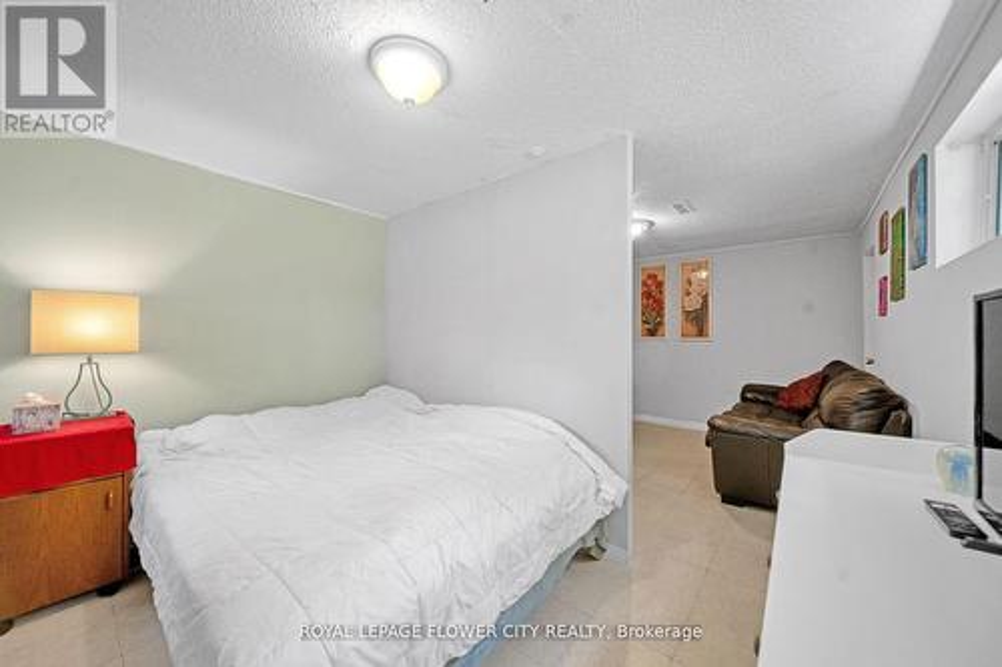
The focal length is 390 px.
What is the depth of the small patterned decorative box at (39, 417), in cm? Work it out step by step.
Edges: (11, 414), (62, 414)
Actual size ≈ 24.4 cm
Size in pixels = 62 - 11 = 51 px
Distance from the camera = focal length × actual size / size in pixels = 390 × 24.4 / 51 = 186.6 cm
